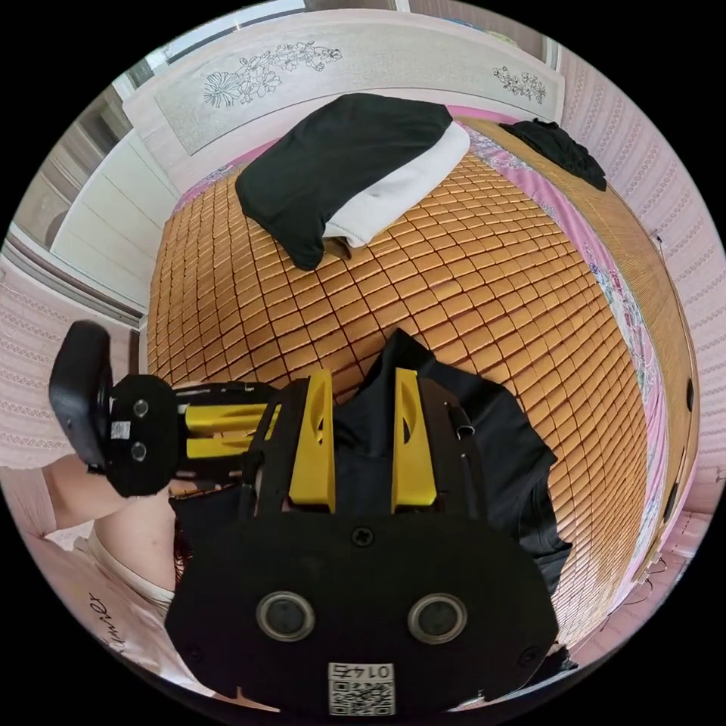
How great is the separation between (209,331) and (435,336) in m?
0.290

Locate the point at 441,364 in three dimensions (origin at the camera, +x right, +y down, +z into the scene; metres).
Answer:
(0.078, -0.007, 0.208)

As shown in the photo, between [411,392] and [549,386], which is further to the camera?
[549,386]

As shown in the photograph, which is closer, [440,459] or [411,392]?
[440,459]

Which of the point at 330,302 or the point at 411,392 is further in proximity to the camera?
the point at 330,302

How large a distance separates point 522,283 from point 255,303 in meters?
0.351

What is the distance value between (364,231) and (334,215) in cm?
3.8

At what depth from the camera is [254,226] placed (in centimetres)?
27.5

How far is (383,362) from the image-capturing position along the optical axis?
0.687ft

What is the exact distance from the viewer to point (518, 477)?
0.184 meters

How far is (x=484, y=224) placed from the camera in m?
0.242

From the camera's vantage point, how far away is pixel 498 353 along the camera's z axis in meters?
0.207

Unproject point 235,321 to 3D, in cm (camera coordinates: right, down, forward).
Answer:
(-16.7, -6.5, 24.1)

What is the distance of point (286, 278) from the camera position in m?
0.245

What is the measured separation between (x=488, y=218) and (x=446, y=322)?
21.2 cm

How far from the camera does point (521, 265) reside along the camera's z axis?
227 millimetres

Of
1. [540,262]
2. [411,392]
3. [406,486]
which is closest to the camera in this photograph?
[406,486]

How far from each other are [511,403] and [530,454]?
6.7 cm

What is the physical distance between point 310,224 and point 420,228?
151 millimetres

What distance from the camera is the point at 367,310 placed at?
0.226 metres

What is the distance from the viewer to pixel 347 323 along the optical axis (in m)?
0.228

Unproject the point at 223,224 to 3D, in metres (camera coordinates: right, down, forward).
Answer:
(-0.266, -0.275, 0.290)

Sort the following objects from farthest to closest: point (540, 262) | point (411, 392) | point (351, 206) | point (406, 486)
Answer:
point (540, 262) > point (351, 206) > point (411, 392) > point (406, 486)
